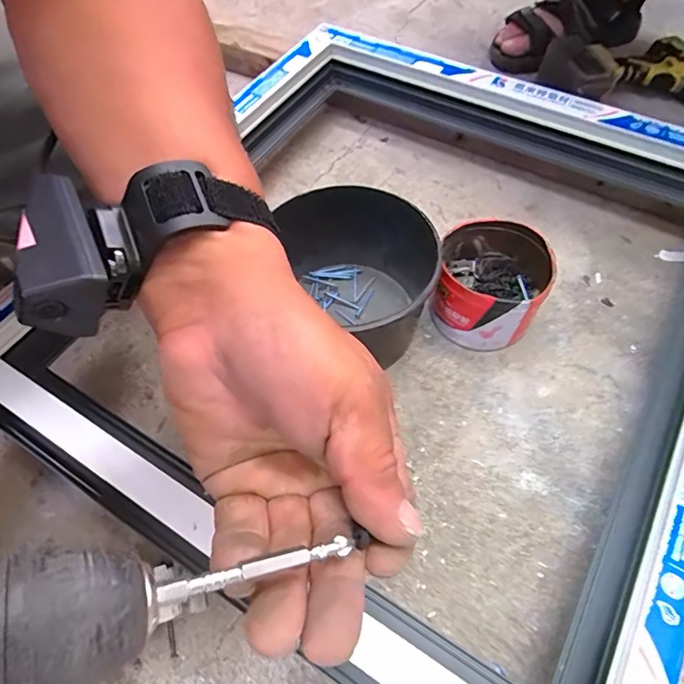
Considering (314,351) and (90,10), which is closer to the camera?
(314,351)

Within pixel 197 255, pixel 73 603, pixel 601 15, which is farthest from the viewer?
pixel 601 15

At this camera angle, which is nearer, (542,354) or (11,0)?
(11,0)

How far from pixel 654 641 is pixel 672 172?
481 mm

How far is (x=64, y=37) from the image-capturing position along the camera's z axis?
22.3 cm

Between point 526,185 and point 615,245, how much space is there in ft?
0.467

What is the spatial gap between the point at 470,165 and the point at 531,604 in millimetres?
548

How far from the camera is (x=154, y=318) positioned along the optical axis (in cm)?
20.0

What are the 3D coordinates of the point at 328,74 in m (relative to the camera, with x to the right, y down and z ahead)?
(-0.021, -0.400, 0.729)

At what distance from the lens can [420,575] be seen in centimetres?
41.0

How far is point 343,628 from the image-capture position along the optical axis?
0.150 meters

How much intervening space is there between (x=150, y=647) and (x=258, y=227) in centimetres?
37.1

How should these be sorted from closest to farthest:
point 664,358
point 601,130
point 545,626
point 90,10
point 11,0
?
point 90,10, point 11,0, point 545,626, point 664,358, point 601,130

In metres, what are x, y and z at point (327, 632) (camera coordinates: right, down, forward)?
(-0.005, 0.091, 0.149)

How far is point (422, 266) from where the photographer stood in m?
0.529

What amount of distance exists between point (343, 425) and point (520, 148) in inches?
23.08

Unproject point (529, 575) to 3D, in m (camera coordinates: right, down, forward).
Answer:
(0.158, 0.197, 0.407)

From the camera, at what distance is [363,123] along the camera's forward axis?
75.7cm

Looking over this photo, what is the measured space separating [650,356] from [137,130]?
513 millimetres

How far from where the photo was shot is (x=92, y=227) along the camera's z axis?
0.642 ft

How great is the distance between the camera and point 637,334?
51.9cm

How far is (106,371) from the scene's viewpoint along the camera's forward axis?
0.528 m

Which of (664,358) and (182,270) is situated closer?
(182,270)
